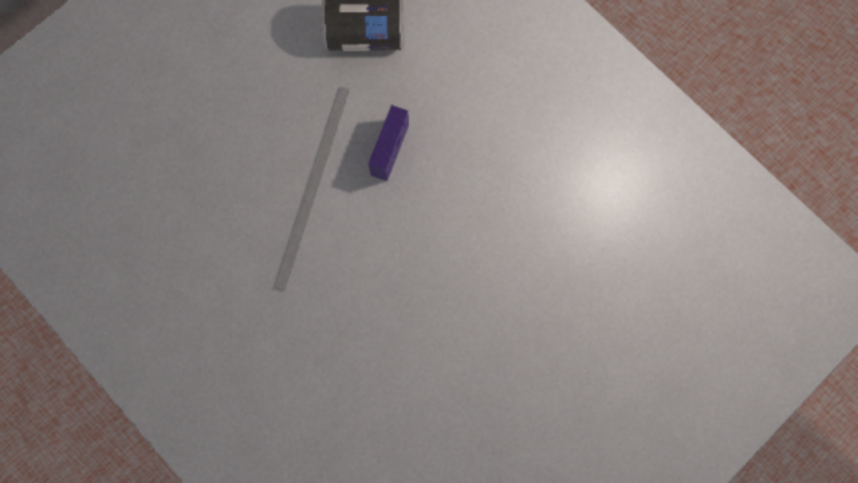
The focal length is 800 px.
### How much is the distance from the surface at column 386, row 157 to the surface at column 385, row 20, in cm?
about 19 cm

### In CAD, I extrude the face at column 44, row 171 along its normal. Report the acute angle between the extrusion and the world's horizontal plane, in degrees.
about 90 degrees

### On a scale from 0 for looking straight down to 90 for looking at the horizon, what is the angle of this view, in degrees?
about 12 degrees

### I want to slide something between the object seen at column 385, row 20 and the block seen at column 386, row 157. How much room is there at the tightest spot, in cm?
about 9 cm

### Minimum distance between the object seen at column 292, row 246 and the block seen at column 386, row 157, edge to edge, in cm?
about 6 cm

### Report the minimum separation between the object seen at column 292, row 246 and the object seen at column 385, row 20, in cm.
about 5 cm

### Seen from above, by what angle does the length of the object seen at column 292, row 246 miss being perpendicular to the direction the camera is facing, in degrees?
about 74 degrees

